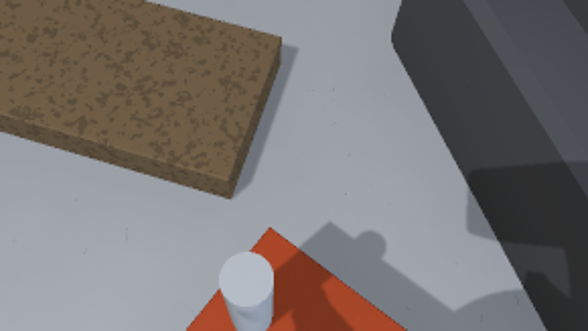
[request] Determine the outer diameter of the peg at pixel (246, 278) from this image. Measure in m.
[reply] 0.013 meters
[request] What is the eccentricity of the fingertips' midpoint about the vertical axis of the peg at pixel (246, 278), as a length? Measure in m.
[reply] 0.029 meters
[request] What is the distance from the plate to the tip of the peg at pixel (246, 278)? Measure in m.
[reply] 0.052 meters
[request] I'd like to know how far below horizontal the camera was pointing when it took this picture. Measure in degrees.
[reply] 66 deg
